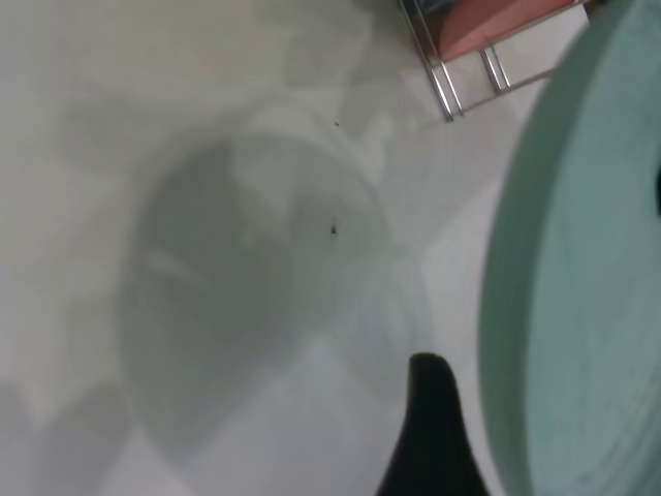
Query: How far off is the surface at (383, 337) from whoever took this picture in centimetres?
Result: 35.9 centimetres
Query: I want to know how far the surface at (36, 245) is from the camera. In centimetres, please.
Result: 23.3 centimetres
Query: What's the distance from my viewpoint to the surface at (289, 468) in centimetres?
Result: 29.7 centimetres
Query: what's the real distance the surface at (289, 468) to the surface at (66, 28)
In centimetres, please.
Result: 21.4 centimetres
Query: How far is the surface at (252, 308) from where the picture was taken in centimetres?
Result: 29.7 centimetres
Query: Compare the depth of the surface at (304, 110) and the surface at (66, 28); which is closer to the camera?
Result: the surface at (66, 28)
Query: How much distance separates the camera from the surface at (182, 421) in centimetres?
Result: 26.2 centimetres
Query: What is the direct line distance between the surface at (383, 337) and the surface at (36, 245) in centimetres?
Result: 19.3 centimetres
